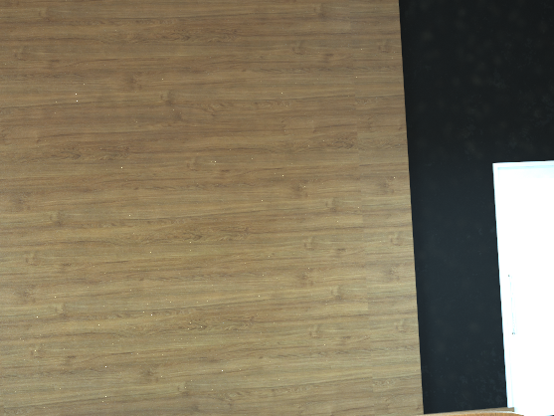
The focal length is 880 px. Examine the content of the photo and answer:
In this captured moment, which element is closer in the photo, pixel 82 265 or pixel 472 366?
pixel 82 265

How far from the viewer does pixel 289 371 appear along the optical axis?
7.04 m

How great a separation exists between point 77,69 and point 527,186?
3914 mm

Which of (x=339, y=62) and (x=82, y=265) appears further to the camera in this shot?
(x=339, y=62)

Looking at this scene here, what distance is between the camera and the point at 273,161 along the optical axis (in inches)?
281

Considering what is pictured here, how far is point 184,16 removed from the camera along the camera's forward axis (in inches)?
278

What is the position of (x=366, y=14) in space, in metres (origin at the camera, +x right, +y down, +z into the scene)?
(0.73, -1.58, 7.41)

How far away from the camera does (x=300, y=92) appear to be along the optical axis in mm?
7234

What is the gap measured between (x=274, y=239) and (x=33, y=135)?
206 centimetres

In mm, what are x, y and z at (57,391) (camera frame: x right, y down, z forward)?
(-1690, 1411, 6616)

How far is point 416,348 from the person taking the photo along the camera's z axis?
7.29m

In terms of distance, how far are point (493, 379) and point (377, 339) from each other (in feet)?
3.66

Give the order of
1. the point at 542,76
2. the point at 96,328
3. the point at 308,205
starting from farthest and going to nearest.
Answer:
the point at 542,76 → the point at 308,205 → the point at 96,328

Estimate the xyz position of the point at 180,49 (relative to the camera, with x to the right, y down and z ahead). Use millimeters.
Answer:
(-771, -1260, 7042)

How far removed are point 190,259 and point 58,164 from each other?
127 cm

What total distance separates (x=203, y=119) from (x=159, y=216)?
2.78 feet

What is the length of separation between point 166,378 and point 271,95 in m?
2.41

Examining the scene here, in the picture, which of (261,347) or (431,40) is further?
(431,40)

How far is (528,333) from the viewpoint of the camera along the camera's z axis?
7.66 meters

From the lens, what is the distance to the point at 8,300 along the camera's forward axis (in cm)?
659

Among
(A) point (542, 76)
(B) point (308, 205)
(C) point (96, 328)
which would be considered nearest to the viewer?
(C) point (96, 328)

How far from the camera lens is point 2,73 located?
6.71 m

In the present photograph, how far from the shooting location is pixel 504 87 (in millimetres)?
7746
